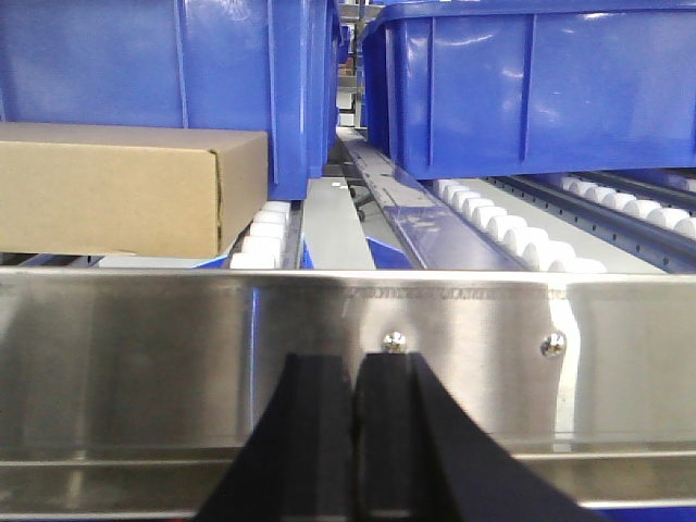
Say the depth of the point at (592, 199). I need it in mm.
551 mm

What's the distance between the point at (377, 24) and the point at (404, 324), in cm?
48.9 cm

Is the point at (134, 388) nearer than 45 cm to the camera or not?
yes

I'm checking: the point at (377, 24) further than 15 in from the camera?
yes

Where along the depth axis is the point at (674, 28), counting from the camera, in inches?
21.0 in

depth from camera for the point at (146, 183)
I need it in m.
0.250 m

